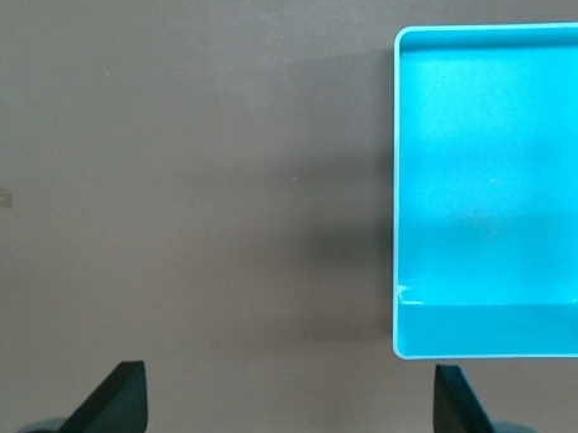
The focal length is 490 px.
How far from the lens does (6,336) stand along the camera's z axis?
2.163ft

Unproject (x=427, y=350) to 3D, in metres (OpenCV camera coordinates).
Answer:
(0.143, 0.138, 0.501)

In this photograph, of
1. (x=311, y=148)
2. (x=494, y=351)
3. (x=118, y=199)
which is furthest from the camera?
(x=118, y=199)

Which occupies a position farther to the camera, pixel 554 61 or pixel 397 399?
pixel 397 399

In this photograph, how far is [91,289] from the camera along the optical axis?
0.627 metres

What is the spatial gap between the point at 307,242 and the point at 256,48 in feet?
0.737

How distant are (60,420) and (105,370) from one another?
0.350 ft

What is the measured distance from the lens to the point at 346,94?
1.728 feet

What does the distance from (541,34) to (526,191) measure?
0.173 m

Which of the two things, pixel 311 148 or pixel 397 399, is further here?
pixel 397 399

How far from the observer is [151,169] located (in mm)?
576

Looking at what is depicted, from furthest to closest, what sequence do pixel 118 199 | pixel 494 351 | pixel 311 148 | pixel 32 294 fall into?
1. pixel 32 294
2. pixel 118 199
3. pixel 311 148
4. pixel 494 351

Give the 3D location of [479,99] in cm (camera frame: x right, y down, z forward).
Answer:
(20.6, -12.7, 51.1)

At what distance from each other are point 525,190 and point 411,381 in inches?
10.79

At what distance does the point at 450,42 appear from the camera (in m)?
0.478

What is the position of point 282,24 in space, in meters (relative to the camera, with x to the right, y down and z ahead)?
(-0.007, -0.204, 0.515)

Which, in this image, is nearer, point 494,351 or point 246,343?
point 494,351

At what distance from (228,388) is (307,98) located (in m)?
0.379

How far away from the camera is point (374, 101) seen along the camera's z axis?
1.723 feet

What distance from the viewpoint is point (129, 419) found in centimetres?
14.4

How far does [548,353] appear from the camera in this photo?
47.3 cm

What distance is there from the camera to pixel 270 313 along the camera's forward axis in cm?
60.8

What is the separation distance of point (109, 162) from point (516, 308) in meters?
0.503
